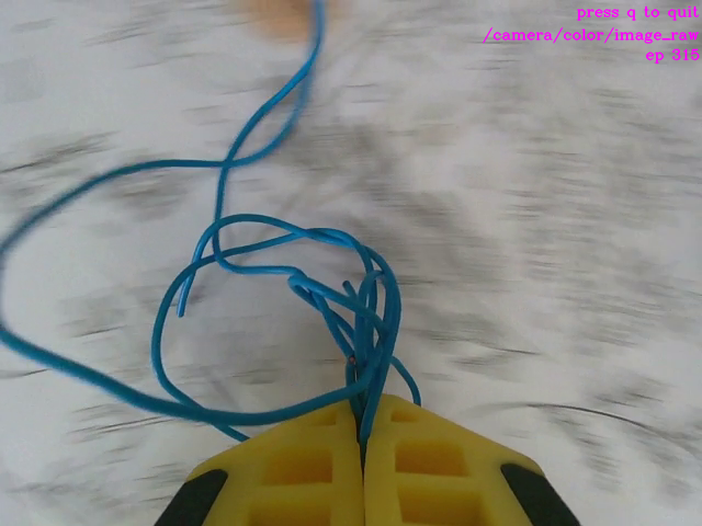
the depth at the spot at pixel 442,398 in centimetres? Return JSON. {"result_cm": 12.1}
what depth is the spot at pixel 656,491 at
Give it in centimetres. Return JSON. {"result_cm": 13.0}
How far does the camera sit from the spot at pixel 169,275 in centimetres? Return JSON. {"result_cm": 11.1}
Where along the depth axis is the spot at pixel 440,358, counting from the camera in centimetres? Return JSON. {"result_cm": 12.1}
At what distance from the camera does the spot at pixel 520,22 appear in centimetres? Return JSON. {"result_cm": 12.5}
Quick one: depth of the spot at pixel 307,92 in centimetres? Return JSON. {"result_cm": 11.6}
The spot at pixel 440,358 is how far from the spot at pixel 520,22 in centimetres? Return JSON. {"result_cm": 10.1}
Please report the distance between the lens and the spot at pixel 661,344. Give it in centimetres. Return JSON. {"result_cm": 13.1}
